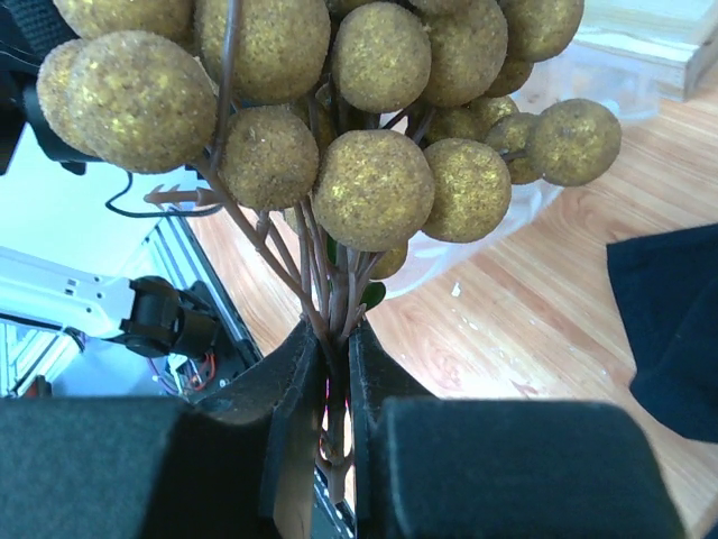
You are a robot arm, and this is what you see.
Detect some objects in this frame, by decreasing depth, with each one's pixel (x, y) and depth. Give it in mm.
- clear plastic container: [623, 84], 418 mm
- black cloth: [665, 285], 342 mm

